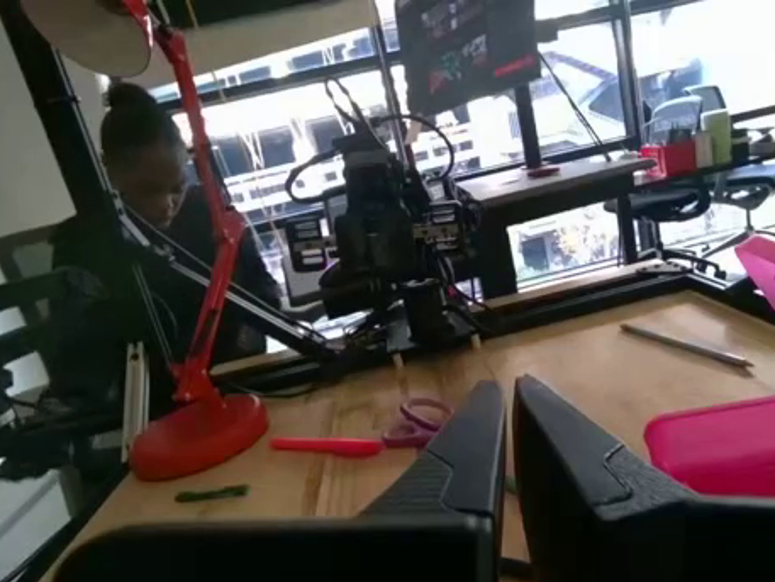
The gap from the gripper tips to the purple-handled scissors is around 446 mm.
